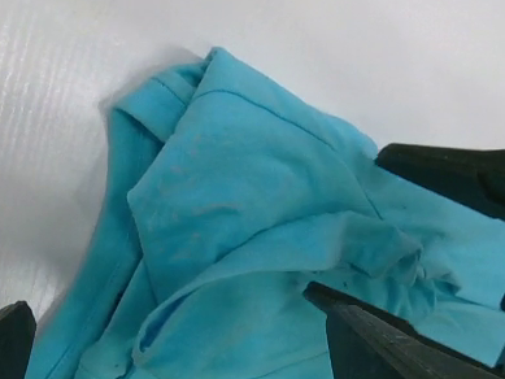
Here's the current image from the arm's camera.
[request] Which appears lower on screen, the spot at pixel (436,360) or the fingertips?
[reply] The spot at pixel (436,360)
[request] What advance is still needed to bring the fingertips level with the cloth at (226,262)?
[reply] 0.043 m
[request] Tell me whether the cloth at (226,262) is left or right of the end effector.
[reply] Right
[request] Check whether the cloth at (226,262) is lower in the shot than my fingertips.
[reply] No
